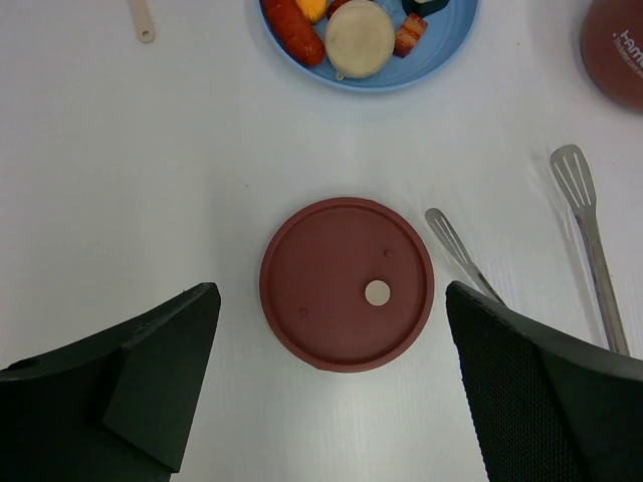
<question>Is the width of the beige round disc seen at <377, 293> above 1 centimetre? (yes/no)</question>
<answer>yes</answer>
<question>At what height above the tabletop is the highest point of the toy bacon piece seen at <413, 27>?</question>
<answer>about 2.3 centimetres</answer>
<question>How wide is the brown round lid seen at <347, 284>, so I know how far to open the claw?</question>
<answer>about 14.5 centimetres</answer>
